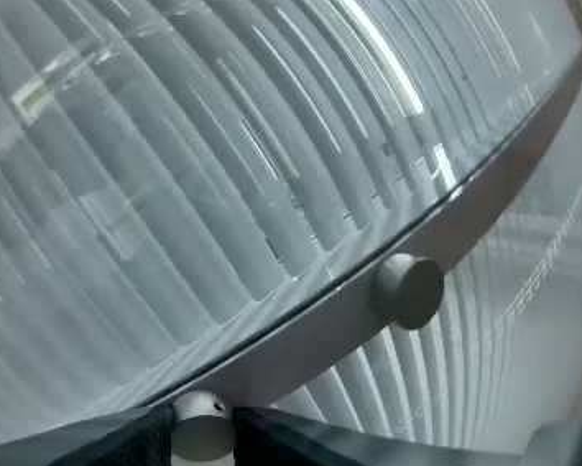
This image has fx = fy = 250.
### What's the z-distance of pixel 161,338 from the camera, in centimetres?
around 10.4 cm

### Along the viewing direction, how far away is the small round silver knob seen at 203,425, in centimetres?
around 7.5 cm

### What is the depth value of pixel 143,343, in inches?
around 3.9 in

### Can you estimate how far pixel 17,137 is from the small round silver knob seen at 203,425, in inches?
around 6.3 in

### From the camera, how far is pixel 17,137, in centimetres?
around 7.2 cm

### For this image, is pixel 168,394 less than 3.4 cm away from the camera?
no

